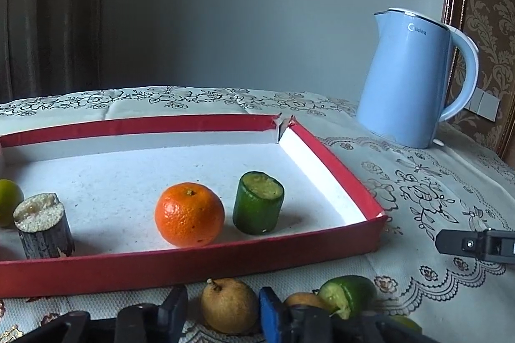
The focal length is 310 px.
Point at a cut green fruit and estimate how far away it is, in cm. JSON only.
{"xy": [346, 294], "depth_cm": 14.7}
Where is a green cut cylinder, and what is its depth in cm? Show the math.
Pixel: (259, 204)
Opposite edges: (235, 199), (281, 208)
Size in pixels = √((281 − 235)² + (208 − 199)²) = 47 px
Actual size ≈ 3.2 cm
Depth = focal length × actual size ÷ size in pixels = 310 × 3.2 ÷ 47 = 21.1 cm
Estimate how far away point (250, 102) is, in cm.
49.8
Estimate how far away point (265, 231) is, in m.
0.22
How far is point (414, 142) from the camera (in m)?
0.44
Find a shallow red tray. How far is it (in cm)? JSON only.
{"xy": [150, 273], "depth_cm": 15.9}
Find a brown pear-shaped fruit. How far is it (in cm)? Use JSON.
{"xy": [229, 306], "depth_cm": 14.0}
